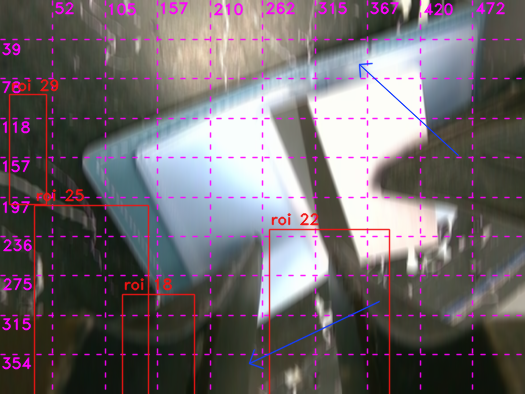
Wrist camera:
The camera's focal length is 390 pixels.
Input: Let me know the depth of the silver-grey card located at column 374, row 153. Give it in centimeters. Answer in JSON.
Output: {"estimate_cm": 14.0}
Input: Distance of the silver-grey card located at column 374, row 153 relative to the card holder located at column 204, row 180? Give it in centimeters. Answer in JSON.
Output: {"estimate_cm": 6.2}
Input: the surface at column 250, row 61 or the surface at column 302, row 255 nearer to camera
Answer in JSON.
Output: {"estimate": "surface at column 250, row 61"}
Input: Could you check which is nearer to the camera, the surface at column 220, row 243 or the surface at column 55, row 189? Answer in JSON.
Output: {"estimate": "surface at column 55, row 189"}
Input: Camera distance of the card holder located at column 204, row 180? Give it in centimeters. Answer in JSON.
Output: {"estimate_cm": 13.0}
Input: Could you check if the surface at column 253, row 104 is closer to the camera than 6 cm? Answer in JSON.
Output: {"estimate": false}
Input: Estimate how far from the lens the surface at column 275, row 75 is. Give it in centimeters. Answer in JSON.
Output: {"estimate_cm": 12.8}
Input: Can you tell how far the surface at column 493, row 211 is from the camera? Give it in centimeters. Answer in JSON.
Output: {"estimate_cm": 13.4}
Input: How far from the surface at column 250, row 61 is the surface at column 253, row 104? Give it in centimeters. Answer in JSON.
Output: {"estimate_cm": 1.4}
